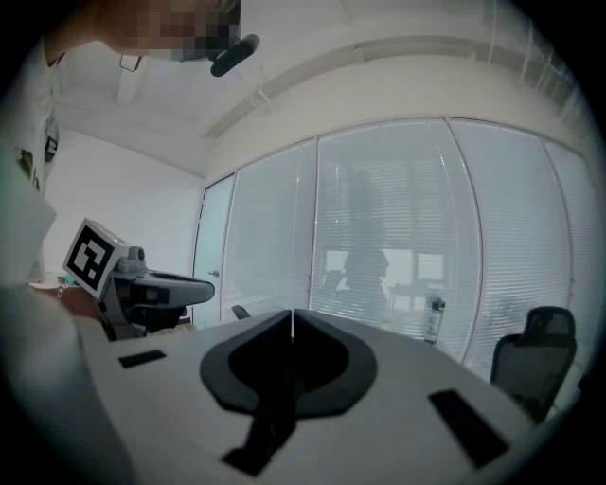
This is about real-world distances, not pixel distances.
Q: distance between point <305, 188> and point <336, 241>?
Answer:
My estimate is 50.0 cm.
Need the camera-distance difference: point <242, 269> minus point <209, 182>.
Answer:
Around -73.2 cm, I think.
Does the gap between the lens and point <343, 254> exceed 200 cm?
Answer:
no
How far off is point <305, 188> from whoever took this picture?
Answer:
Approximately 109.3 cm.
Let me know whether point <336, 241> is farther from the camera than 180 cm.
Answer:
no
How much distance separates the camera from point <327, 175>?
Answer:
101.0 cm.
